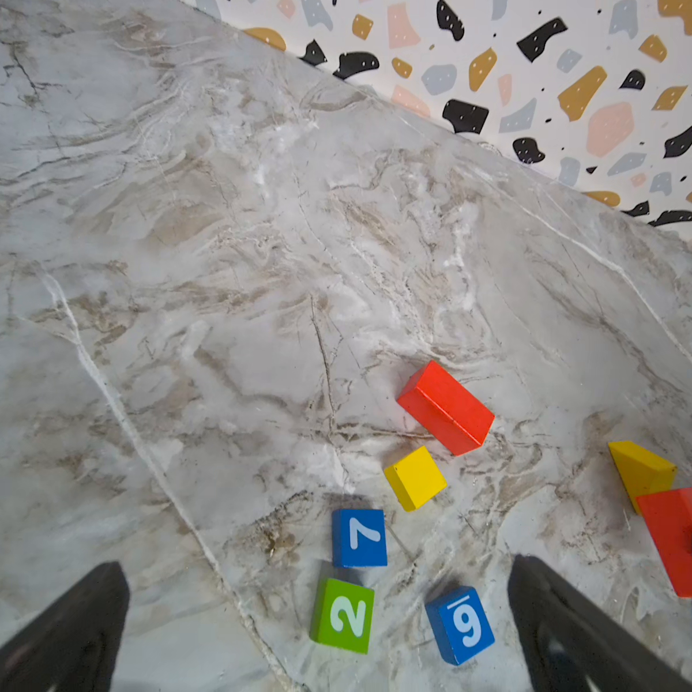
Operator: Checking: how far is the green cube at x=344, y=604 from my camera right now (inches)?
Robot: 8.5 inches
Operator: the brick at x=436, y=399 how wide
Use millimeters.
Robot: 39 millimeters
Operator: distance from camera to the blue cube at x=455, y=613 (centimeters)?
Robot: 23.4 centimeters
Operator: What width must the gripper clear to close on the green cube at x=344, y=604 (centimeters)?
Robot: 3.3 centimeters
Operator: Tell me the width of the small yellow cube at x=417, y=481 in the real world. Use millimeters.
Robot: 34 millimeters
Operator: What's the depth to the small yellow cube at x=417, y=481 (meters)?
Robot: 0.260 meters
